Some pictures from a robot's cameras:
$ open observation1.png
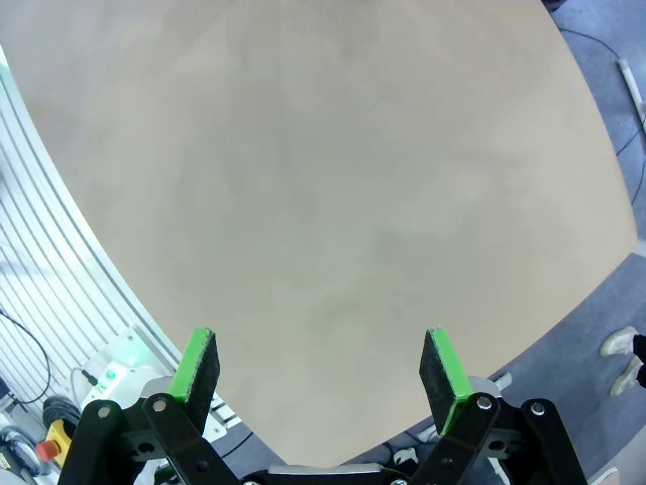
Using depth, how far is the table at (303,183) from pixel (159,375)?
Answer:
42.9 cm
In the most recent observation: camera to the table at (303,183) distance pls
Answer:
36.6 cm
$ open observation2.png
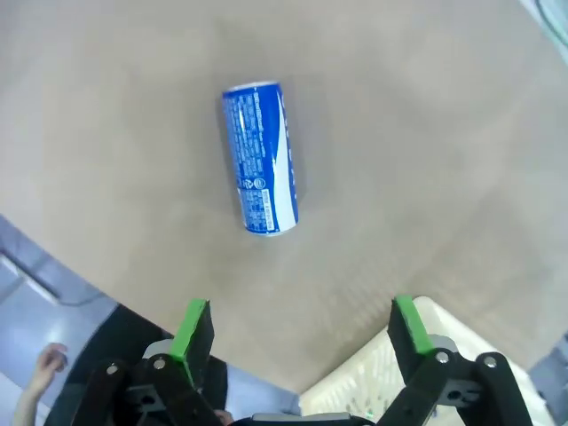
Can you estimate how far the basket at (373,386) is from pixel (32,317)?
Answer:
214.8 cm
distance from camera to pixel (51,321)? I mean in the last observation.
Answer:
156.0 cm
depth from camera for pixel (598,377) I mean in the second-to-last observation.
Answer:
151.0 cm
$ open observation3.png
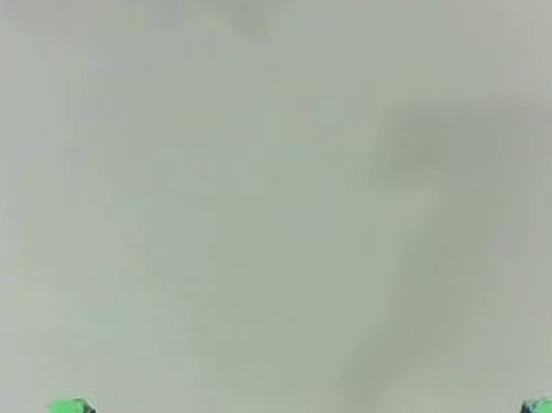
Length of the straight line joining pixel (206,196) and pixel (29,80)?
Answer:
10.0 cm
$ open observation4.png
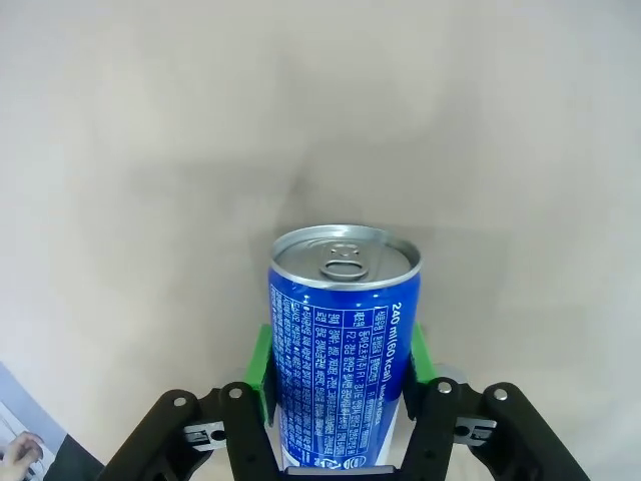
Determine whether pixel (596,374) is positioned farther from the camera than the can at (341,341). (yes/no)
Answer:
Yes
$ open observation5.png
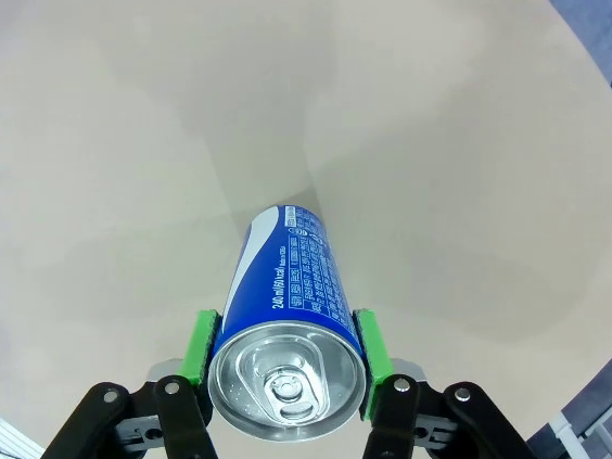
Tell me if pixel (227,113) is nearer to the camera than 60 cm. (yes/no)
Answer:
Yes
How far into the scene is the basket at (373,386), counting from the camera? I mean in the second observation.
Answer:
34.0 cm
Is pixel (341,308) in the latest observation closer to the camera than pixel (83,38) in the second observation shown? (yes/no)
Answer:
Yes
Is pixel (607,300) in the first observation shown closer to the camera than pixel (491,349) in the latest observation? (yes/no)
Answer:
No
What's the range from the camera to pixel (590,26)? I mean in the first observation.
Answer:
115.2 cm
